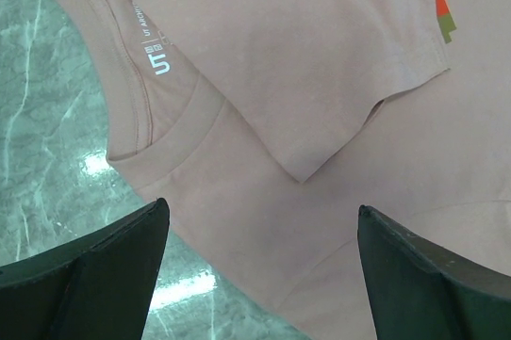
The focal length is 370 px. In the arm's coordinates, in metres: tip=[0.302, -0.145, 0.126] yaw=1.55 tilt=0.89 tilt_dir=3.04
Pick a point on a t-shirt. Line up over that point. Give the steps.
T-shirt: pixel (281, 94)
Where the gripper would land: (253, 194)
Offset right in the image ≈ 0.019 m
Offset up in the image ≈ 0.069 m
Image right, in the arm's axes = (cos(yaw), sin(yaw)) = (cos(1.55), sin(1.55)) = (0.021, 1.000)
Image up, in the arm's axes = (-sin(yaw), cos(yaw)) = (-1.000, 0.021)
Move = offset right · image right + offset up · image up = 0.019 · (0.021, 1.000) + 0.069 · (-1.000, 0.021) = (-0.069, 0.020) m
New position = tip + move = (0.302, -0.145) + (-0.069, 0.020) = (0.233, -0.125) m
Distance to move = √((-0.069)² + 0.020²) = 0.072 m
Lined up to begin with (within 0.02 m)? 0.072 ≥ 0.02, so no
